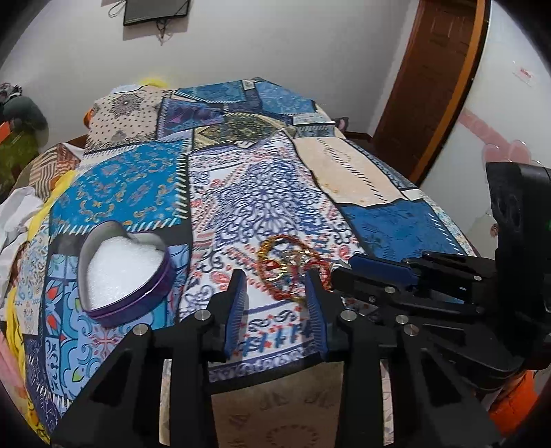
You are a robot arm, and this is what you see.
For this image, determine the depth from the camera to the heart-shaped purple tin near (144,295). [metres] 0.138 m
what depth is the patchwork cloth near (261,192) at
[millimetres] 211 mm
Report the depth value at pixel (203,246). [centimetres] 18.4 cm
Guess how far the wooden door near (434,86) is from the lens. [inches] 43.9 in
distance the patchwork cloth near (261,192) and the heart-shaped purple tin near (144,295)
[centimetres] 14.6 cm
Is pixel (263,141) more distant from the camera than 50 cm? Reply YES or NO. NO
